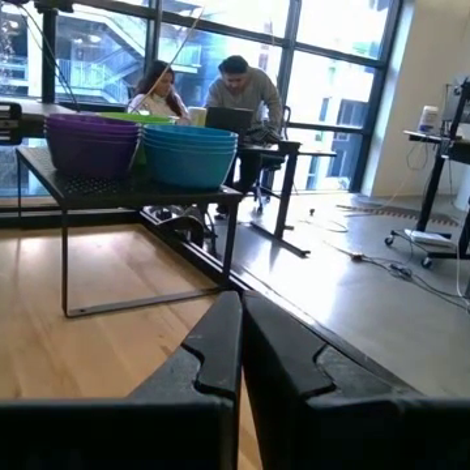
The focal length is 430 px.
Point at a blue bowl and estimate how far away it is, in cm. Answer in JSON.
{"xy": [193, 170], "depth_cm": 50.0}
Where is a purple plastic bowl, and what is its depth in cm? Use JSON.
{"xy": [86, 158], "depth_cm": 50.4}
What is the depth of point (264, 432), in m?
0.082
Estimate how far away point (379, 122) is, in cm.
470.9
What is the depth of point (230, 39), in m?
3.818
